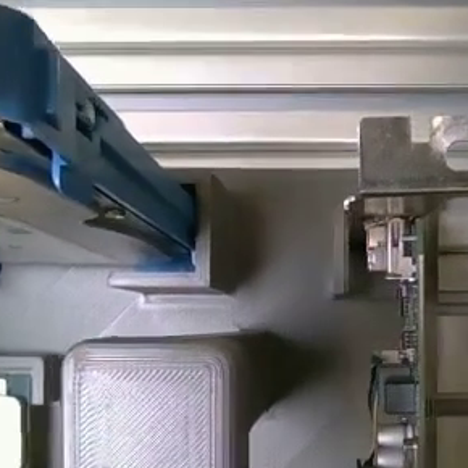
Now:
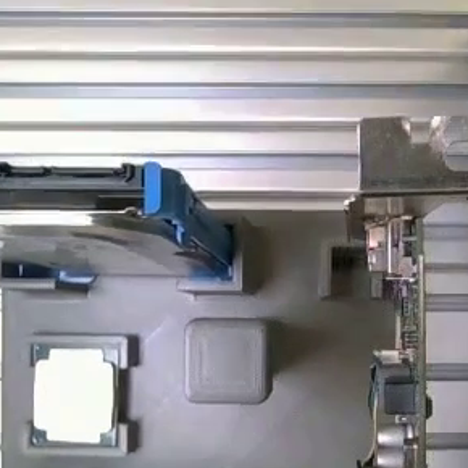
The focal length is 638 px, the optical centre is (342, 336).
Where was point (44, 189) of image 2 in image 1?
out of view
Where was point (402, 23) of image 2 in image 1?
out of view
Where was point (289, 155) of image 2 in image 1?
[284, 89]
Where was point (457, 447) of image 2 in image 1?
out of view
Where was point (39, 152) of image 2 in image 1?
out of view
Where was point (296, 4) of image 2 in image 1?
out of view
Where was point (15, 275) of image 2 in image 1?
out of view
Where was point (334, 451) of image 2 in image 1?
out of view
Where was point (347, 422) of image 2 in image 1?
out of view
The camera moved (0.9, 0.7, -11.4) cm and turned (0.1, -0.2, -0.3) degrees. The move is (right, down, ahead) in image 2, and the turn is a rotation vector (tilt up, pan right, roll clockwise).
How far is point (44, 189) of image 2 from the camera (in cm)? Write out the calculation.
In image 1: out of view, so can't triangulate
Estimated depth ≈ 20.3 cm
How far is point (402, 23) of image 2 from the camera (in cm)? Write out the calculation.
In image 1: out of view, so can't triangulate
Estimated depth ≈ 35.6 cm
